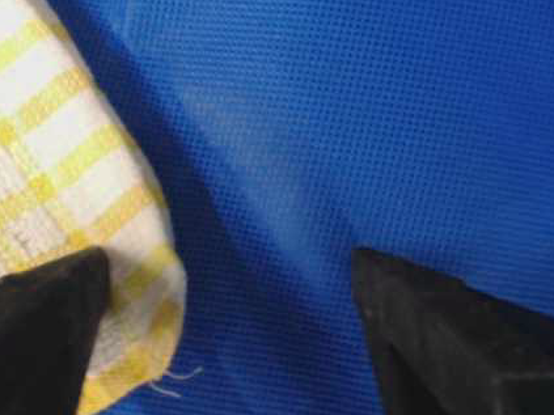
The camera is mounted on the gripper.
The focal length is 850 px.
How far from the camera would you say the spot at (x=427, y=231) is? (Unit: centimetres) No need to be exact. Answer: 18 centimetres
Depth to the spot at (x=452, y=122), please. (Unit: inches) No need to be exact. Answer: 7 inches
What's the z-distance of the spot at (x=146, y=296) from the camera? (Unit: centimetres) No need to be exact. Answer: 16 centimetres
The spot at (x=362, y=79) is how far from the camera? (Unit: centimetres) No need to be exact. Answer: 18 centimetres
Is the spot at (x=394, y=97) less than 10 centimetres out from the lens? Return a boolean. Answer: False
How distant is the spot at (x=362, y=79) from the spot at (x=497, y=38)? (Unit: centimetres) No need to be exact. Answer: 3 centimetres
